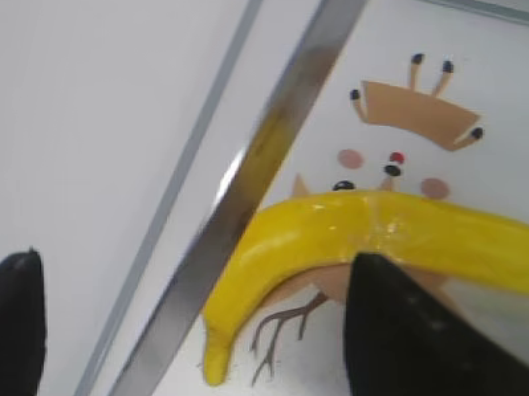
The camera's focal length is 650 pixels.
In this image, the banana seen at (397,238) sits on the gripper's right.
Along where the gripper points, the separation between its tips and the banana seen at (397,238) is 158 mm.
